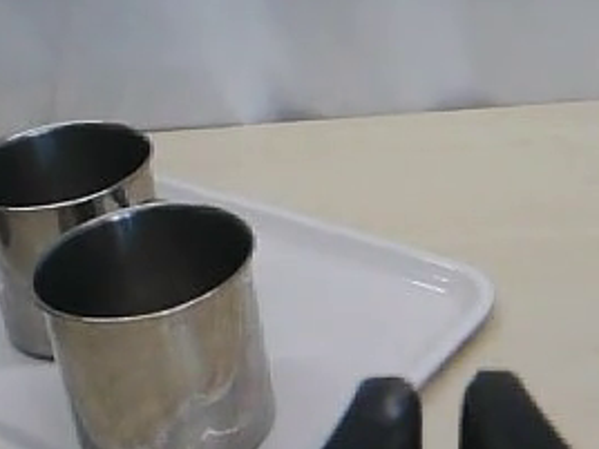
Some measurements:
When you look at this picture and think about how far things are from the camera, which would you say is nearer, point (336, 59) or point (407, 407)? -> point (407, 407)
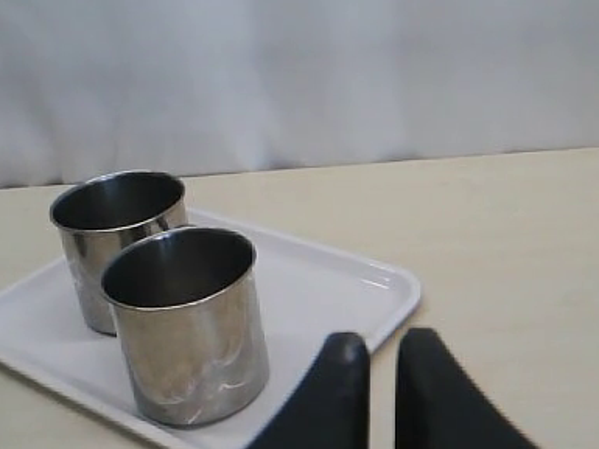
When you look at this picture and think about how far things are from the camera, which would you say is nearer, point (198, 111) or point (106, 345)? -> point (106, 345)
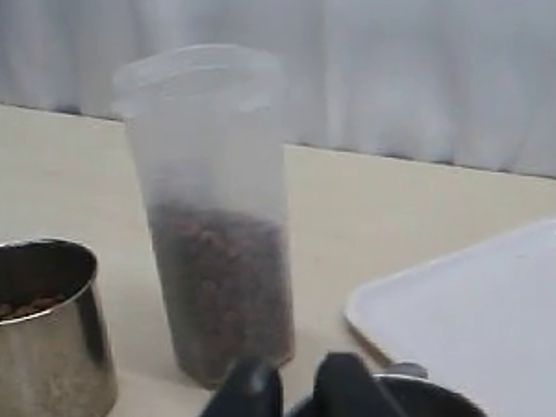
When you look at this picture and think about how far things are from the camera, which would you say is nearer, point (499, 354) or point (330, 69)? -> point (499, 354)
